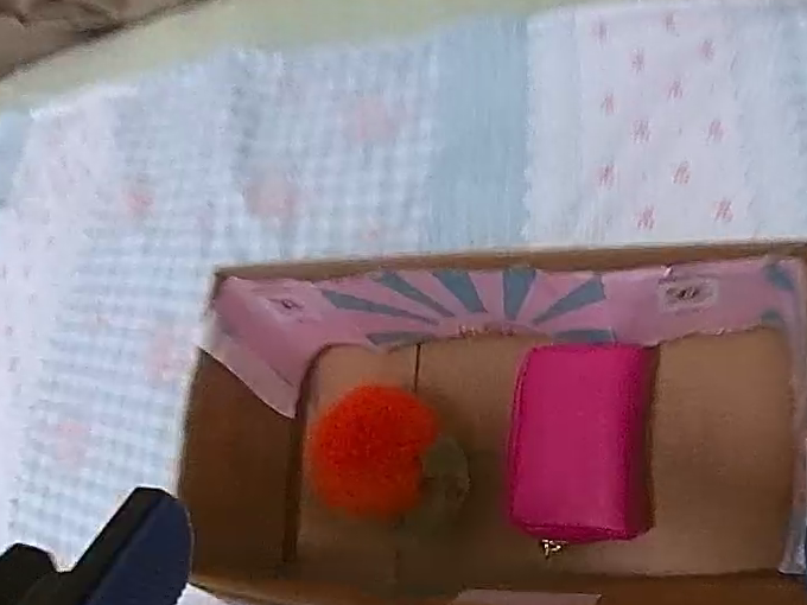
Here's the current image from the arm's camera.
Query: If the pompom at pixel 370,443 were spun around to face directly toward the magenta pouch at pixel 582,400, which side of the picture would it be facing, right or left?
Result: right
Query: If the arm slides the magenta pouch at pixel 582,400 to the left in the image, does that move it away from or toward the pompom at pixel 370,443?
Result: toward
